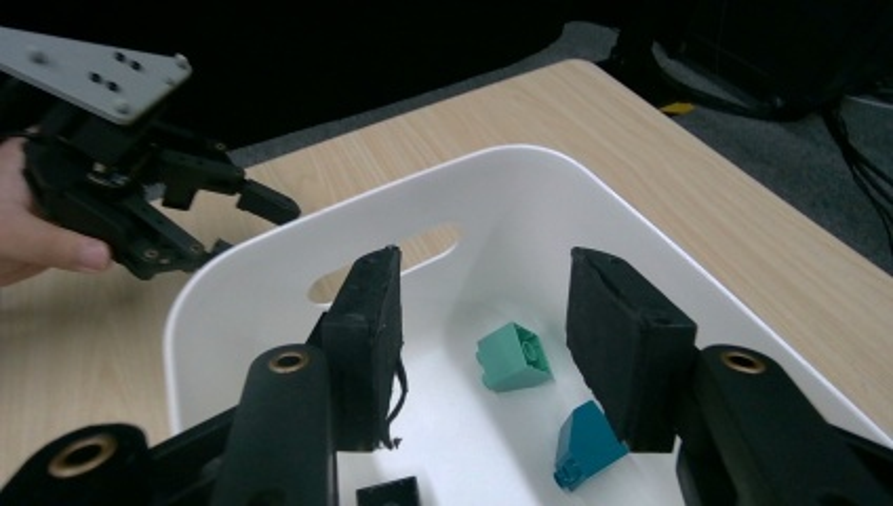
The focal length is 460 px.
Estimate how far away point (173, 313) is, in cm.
16.2
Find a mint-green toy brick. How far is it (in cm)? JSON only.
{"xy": [512, 361], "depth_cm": 27.1}
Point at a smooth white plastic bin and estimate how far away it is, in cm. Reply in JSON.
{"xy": [529, 205], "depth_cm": 23.6}
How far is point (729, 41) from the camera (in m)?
1.473
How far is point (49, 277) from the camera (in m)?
0.358
